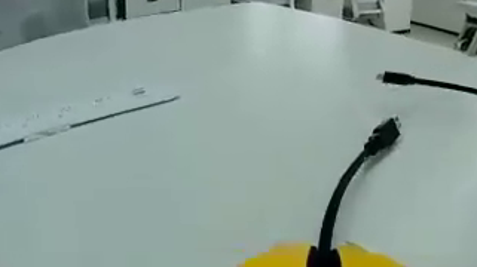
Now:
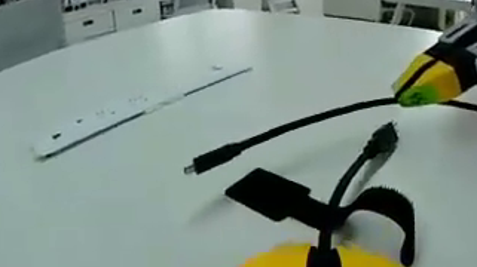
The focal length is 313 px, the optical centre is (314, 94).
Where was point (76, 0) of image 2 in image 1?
out of view
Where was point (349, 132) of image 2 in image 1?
out of view
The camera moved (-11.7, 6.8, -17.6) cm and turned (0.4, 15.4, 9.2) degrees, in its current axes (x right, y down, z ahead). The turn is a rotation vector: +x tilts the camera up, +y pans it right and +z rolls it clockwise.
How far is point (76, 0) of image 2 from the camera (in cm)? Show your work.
Same point in image 1: out of view, so can't triangulate
Estimated depth ≈ 410.1 cm
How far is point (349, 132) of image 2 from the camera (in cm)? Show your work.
Same point in image 1: out of view, so can't triangulate
Estimated depth ≈ 26.0 cm
